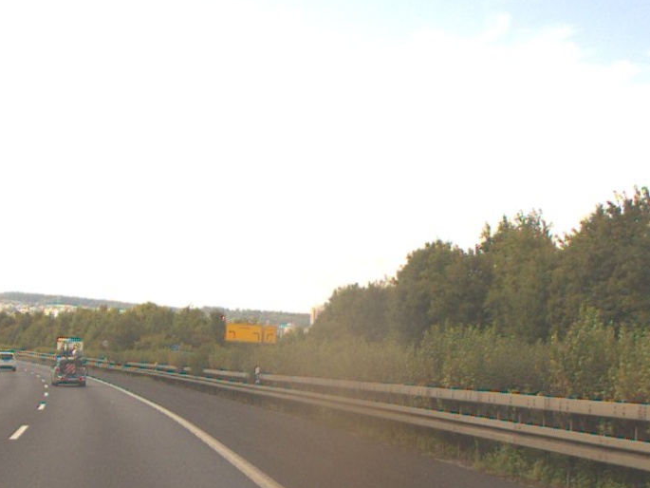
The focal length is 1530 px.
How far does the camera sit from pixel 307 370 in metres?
49.6

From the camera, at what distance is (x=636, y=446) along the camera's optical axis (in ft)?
60.4

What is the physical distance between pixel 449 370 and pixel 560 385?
638 cm

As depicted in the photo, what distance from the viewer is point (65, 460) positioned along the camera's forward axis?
23230mm

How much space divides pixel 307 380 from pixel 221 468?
2708cm

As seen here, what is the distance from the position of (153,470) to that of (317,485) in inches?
127

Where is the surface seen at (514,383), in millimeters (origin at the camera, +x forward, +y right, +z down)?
(27957, 3398, 2389)

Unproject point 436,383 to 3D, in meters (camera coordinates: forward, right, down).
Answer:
(30.97, 2.21, 2.67)

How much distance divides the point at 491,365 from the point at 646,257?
46715 millimetres

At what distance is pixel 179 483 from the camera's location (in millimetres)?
19281

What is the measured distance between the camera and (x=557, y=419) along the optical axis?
23.8 meters

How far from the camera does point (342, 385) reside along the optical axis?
43.2 m

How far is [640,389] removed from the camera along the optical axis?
64.3 feet

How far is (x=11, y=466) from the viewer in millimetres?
21663

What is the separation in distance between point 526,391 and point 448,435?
17.2ft

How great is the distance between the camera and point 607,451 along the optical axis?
63.8 feet

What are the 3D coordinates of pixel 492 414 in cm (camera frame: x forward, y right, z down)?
(2846, 307, 300)

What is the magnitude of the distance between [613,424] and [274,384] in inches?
1424
